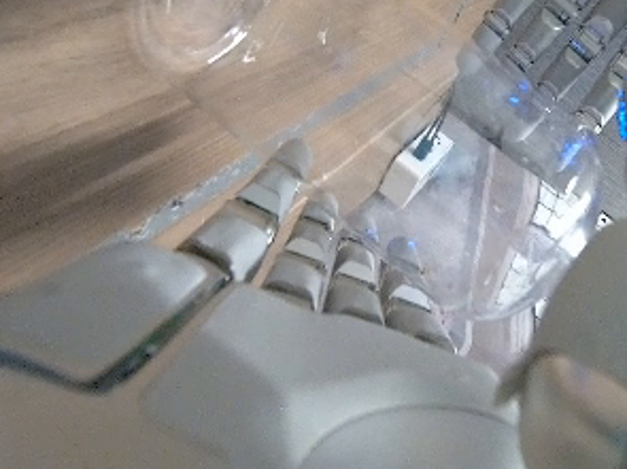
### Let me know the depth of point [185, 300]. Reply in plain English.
The depth is 7.7 cm.

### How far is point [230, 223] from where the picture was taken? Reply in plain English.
Maybe 11.8 cm.

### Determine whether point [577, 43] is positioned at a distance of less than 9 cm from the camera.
nope

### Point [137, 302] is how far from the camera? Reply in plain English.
It's roughly 7.4 cm from the lens.

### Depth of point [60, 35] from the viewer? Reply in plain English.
That's 13.5 cm.

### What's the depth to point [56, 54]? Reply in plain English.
13.8 cm, roughly.

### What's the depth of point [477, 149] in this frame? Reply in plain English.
That's 12.7 cm.

